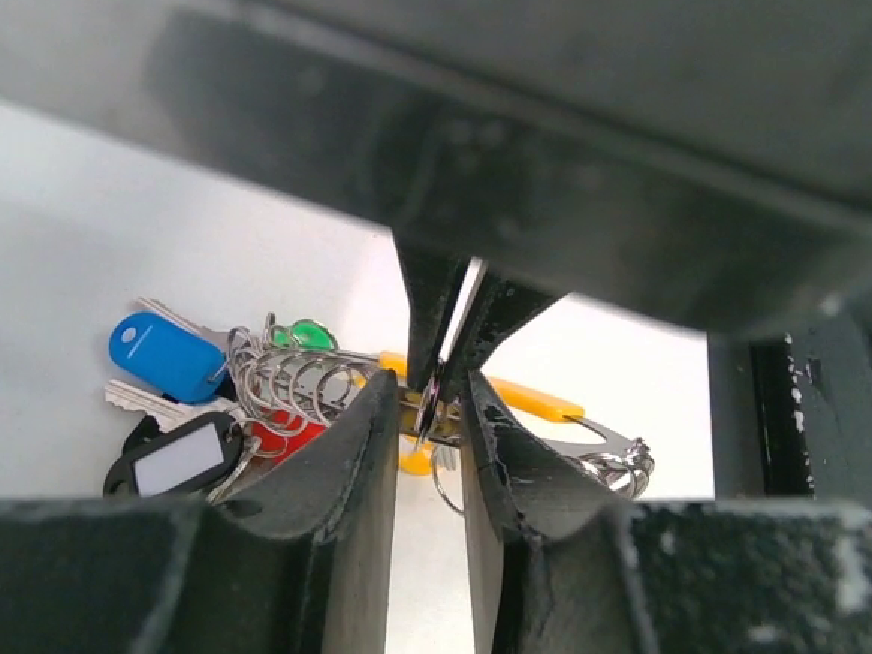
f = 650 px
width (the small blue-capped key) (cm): 2.1
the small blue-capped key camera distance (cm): 21.7
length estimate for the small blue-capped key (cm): 4.0
